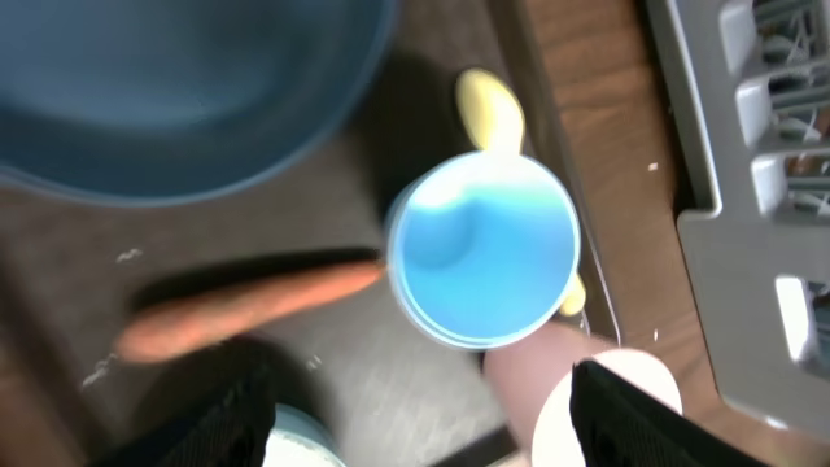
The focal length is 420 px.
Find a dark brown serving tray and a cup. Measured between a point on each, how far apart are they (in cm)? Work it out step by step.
Dark brown serving tray: at (393, 388), depth ≈ 25.2 cm
Cup: at (483, 247), depth ≈ 21.6 cm
Offset across the image ≈ 9.8 cm
Depth offset = 25.2 - 21.6 = 3.6 cm
Straight-line distance = √(offset across the image² + depth offset²) = √(9.8² + 3.6²) = 10.4 cm
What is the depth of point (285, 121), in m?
0.205
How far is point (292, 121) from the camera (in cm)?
20.2
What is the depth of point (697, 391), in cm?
30.9
